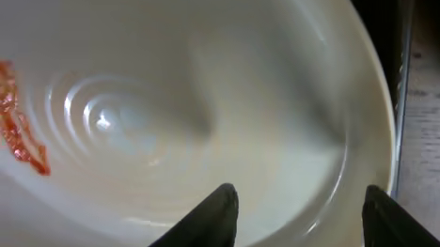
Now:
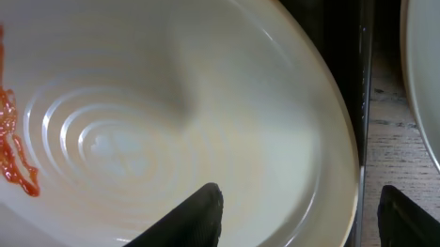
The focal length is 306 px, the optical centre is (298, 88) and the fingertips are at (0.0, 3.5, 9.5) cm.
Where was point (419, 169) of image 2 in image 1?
out of view
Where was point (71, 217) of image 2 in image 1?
[84, 195]
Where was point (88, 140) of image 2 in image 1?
[94, 115]
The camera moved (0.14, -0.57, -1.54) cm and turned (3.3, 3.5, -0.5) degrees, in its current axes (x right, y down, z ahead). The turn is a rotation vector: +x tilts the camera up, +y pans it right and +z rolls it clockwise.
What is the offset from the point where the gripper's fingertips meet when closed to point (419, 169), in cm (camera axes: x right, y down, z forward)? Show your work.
Same point in image 1: out of view, so can't triangulate
Depth: about 12.9 cm
Right of the camera = (x - centre x) * depth / focal length = (419 - 298) * 12.9 / 306 = 5.1 cm
Down from the camera = (y - centre y) * depth / focal length = (169 - 88) * 12.9 / 306 = 3.4 cm
From the fingertips = (right, down, depth) - fingertips = (5.1, 3.4, 12.9) - (0.0, 3.5, 9.5) = (5.1, -0.1, 3.4) cm
Between the fingers? no
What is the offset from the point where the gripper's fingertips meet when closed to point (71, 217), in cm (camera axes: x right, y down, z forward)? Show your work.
Same point in image 1: (84, 195)
Lens distortion: small
With the camera's turn undone = (84, 195) rotated by (-3.3, -3.5, 0.5) degrees = (48, 219)
Disparity in x = 48 - 71 = -23 px
Pixels from centre = 48 - 298 = -250 px
Depth = (focal length * move right - pixels from centre * move ahead) / disparity = (306 * 0.14 - (-250) * (-1.54)) / (-23) = (42.84 - 385) / (-23) = -342.16 / (-23) = 14.9 cm
Right of the camera: about -11.2 cm
Down from the camera: about 6.4 cm
From the fingertips = (right, down, depth) - fingertips = (-11.2, 6.4, 14.9) - (0.0, 3.5, 9.5) = (-11.2, 2.9, 5.4) cm
Between the fingers? no
